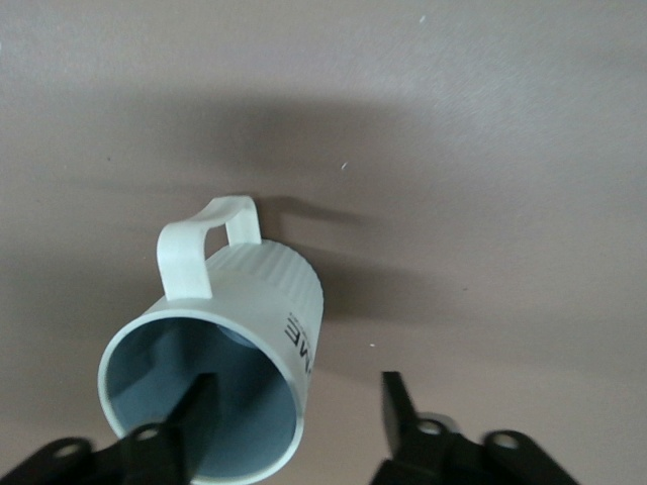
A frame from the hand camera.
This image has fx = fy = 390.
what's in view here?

a mug and two black gripper fingers

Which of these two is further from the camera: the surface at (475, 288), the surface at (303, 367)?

The surface at (475, 288)

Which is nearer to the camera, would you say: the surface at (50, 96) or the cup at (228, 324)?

The cup at (228, 324)

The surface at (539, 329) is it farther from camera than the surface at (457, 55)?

Yes

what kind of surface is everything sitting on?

a plain greyish-beige surface

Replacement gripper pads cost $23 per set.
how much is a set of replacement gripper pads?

A set of replacement gripper pads costs $23.

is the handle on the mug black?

no, the handle is white

